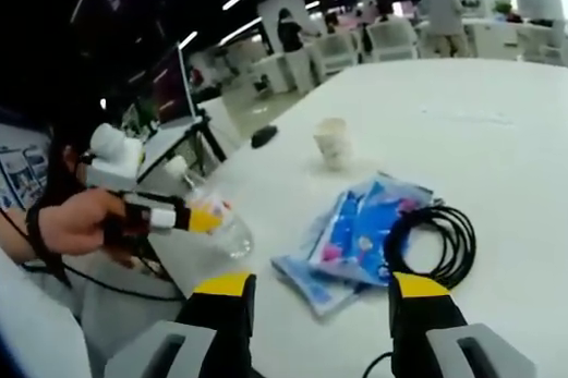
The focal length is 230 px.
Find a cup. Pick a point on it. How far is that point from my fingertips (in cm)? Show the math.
Where the fingertips would meet: at (335, 259), depth ≈ 12.8 cm
Cup: at (333, 141), depth ≈ 39.6 cm
Forward = object depth - fingertip depth = 39.6 - 12.8 = 26.8 cm
Right of the fingertips ≈ 1.8 cm
Down from the fingertips ≈ -9.7 cm
Distance = √(forward² + right² + down²) = √(26.8² + 1.8² + (-9.7)²) = 28.6 cm
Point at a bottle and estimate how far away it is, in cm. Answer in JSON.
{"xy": [227, 232], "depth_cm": 29.3}
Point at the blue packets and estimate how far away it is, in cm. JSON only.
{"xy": [354, 234], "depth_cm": 25.9}
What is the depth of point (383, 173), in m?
0.349
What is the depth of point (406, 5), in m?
2.390
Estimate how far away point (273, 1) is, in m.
4.049
